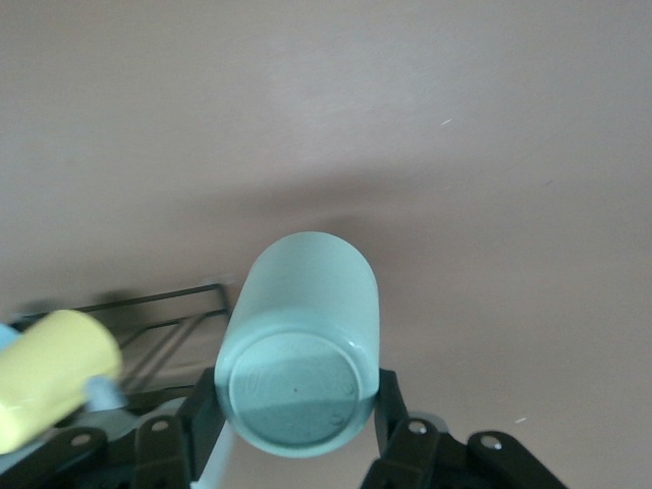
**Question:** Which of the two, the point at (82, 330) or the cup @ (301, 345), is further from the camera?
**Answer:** The point at (82, 330).

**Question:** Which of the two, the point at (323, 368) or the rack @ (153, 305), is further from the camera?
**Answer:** The rack @ (153, 305).

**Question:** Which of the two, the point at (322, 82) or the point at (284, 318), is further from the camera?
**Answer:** The point at (322, 82).

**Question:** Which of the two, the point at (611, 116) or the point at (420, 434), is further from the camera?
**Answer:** The point at (611, 116).

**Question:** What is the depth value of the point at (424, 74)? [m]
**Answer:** ~0.337 meters.

